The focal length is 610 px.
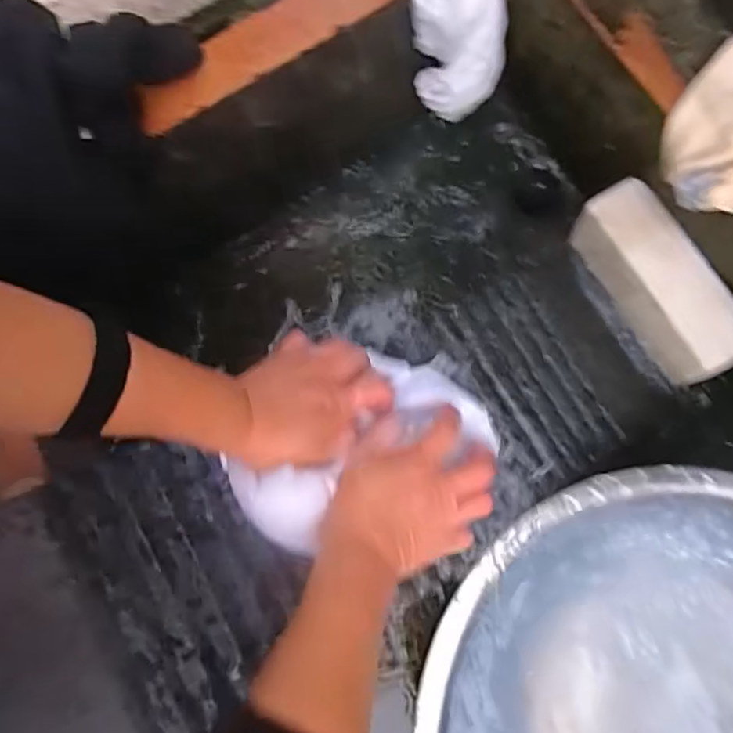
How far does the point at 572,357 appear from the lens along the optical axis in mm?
618

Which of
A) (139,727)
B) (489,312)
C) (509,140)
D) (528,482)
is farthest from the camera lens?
(509,140)

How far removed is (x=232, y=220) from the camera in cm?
68.0

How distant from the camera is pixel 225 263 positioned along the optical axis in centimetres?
72.4

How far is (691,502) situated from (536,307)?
0.234 m

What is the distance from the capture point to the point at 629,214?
57.5 centimetres

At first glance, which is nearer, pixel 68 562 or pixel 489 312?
pixel 68 562

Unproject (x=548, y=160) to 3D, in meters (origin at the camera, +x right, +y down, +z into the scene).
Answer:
(0.229, -0.259, 0.732)

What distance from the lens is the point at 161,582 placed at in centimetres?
43.7

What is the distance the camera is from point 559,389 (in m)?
0.603

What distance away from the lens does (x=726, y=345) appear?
54.3 centimetres

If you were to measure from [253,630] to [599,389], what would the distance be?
39.6 cm

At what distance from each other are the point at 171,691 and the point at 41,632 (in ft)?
0.296

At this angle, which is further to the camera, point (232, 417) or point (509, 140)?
point (509, 140)

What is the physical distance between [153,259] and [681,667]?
2.110 feet

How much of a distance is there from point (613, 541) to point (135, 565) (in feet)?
1.263

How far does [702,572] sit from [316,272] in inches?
20.08

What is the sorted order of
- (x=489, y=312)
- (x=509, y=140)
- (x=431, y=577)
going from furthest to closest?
1. (x=509, y=140)
2. (x=489, y=312)
3. (x=431, y=577)

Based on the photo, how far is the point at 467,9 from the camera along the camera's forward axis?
1.718 feet

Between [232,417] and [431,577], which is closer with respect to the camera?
[232,417]

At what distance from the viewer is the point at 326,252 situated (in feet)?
2.423

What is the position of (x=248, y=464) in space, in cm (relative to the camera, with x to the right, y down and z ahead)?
(-8.0, 6.6, 42.7)

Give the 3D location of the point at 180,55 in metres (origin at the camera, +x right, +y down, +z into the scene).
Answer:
(-0.161, -0.271, 0.519)
